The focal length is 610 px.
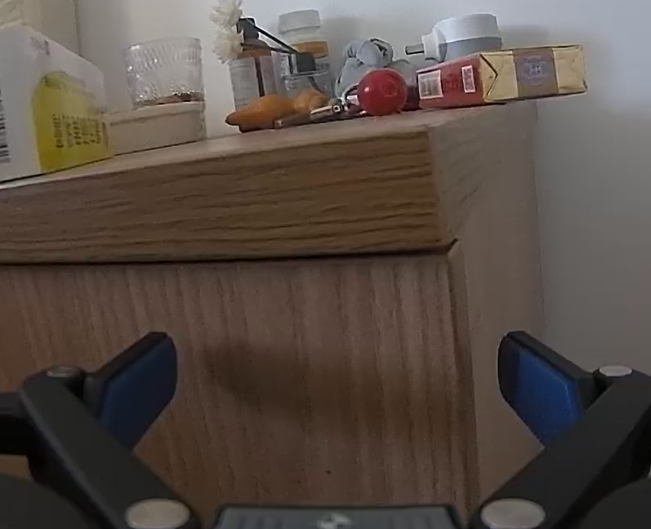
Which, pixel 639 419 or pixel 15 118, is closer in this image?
pixel 639 419

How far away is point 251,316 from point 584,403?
0.084 m

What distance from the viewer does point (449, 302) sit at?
0.426 feet

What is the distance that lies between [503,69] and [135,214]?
6.34 inches

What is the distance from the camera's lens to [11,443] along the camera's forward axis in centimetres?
8.4

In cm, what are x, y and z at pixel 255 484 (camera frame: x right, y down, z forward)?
(-2.0, 6.5, 16.9)

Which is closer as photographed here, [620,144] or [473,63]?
[473,63]

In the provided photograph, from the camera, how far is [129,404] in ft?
0.353

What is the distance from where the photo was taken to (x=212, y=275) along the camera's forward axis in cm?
15.1

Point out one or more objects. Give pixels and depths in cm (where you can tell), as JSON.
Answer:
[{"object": "glass", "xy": [164, 75]}, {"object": "red ball", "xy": [381, 91], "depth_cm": 35.3}]

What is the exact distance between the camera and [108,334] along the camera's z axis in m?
0.174

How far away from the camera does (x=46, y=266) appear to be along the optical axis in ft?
0.575

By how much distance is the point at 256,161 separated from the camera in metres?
0.131

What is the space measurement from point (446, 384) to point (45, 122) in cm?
15.5

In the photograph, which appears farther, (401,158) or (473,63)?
(473,63)

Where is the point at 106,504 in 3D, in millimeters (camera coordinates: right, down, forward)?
(-24, 27, 61)

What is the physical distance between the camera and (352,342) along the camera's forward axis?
142 mm

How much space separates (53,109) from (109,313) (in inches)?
3.34
